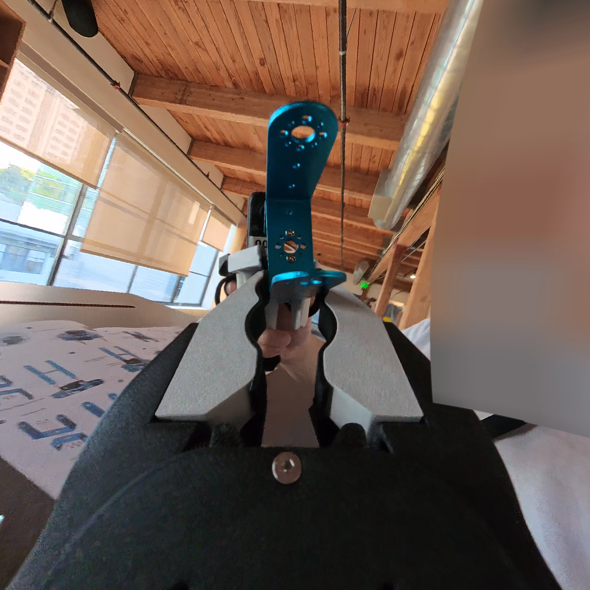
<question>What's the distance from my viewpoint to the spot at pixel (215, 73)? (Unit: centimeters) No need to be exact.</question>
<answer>279 cm</answer>
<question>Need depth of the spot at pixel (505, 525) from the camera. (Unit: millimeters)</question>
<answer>45 mm</answer>
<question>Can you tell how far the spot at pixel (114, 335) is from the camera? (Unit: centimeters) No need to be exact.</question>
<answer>43 cm</answer>
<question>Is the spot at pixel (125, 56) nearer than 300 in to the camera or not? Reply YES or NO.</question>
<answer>YES</answer>
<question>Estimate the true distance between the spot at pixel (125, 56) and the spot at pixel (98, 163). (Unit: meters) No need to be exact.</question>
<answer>1.27 m</answer>
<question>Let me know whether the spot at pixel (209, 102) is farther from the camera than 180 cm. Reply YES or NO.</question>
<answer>YES</answer>
